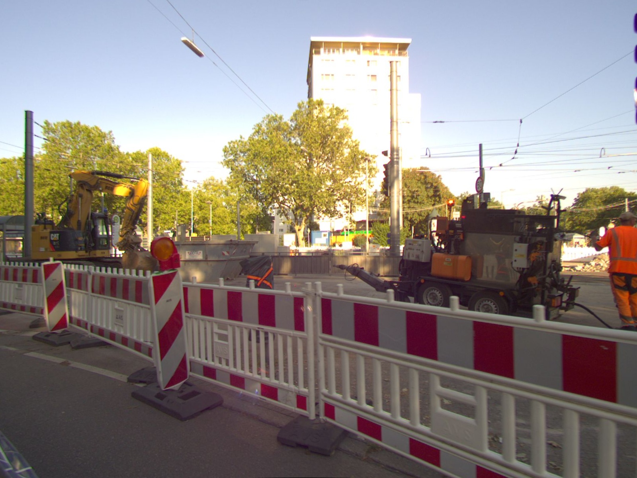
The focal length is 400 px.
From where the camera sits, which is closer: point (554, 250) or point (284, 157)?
point (554, 250)

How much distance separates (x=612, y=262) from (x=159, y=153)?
66.1m

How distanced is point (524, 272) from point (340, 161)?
47.2 meters

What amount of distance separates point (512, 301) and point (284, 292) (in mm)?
6344

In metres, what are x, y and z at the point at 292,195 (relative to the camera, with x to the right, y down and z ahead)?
(-2.84, -4.57, 42.81)

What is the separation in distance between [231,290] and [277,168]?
30861mm

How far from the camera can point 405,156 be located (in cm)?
7700

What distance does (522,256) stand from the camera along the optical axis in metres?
6.22

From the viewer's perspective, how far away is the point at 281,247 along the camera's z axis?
16.4 metres

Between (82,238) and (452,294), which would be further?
(82,238)

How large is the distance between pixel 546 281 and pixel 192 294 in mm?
8894

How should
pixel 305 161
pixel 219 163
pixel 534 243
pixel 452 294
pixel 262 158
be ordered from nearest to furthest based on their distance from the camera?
pixel 534 243, pixel 452 294, pixel 262 158, pixel 219 163, pixel 305 161

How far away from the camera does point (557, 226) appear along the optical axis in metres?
6.26

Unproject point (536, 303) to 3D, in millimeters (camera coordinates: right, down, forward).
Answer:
(3416, 986, 6356)

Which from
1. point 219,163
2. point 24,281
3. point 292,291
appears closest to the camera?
point 24,281

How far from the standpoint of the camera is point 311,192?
137 ft

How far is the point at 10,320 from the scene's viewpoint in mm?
7575

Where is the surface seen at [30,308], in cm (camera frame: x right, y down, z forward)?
(-538, 125, 726)

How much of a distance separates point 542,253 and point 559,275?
0.41 meters

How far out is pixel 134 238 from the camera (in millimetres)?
15818

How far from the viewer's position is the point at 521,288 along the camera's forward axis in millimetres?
6550

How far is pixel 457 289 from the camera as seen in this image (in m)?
7.11

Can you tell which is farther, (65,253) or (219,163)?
(219,163)
